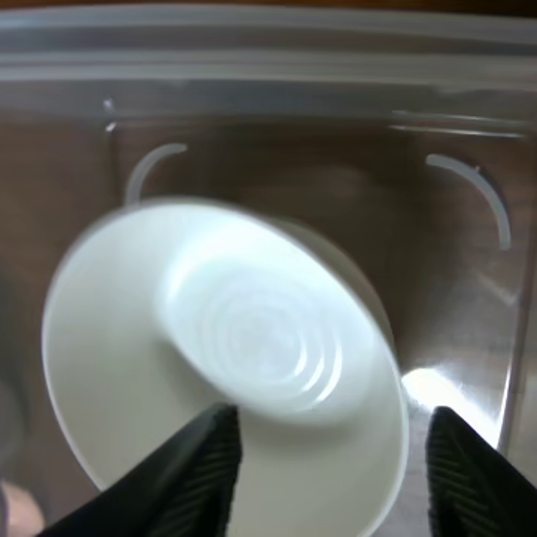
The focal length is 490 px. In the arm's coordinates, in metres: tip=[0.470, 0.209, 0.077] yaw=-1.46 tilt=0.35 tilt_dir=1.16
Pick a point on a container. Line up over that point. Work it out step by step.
Container: at (519, 158)
Spot straight below the gripper: (400, 308)
Error right in the image ~ 0.035 m
Error up in the image ~ 0.052 m
Image right, in the arm's axes = (cos(yaw), sin(yaw)) = (cos(-1.46), sin(-1.46)) = (0.111, -0.994)
Image up, in the arm's axes = (-sin(yaw), cos(yaw)) = (0.994, 0.111)
Move = error right * image right + error up * image up = 0.035 * (0.111, -0.994) + 0.052 * (0.994, 0.111) = (0.056, -0.029) m
Target = tip + move = (0.470, 0.209) + (0.056, -0.029) = (0.526, 0.180) m
Length of the move = sqrt(0.056**2 + (-0.029)**2) = 0.063 m
Already lined up (within 0.02 m)? 0.063 >= 0.02, so no
